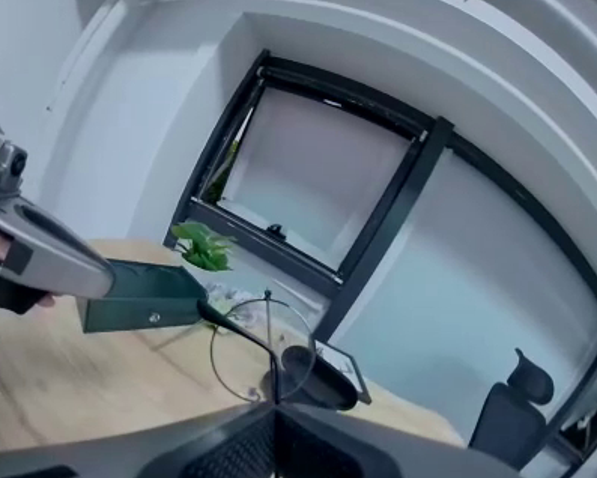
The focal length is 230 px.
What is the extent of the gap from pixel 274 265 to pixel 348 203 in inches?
18.55

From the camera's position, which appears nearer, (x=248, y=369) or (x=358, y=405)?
(x=248, y=369)

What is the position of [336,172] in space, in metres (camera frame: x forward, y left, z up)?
(1.134, -0.184, 0.333)

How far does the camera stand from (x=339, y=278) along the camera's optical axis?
98.2cm

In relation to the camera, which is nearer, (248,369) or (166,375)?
(166,375)

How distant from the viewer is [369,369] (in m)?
1.003

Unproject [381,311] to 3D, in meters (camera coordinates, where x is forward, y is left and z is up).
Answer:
(1.014, -0.402, -0.336)

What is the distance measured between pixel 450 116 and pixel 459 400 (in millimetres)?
1417

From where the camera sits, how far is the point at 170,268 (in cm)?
49.9

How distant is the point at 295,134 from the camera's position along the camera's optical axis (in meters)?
1.162

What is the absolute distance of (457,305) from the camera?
95.3 centimetres

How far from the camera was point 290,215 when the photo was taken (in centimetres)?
119.6

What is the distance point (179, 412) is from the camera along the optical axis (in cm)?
23.2

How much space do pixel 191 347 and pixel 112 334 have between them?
0.151 metres

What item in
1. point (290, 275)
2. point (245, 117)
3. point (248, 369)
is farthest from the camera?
point (245, 117)

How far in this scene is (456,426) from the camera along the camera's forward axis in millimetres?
881

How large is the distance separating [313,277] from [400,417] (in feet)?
2.119

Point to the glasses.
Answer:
(263, 347)
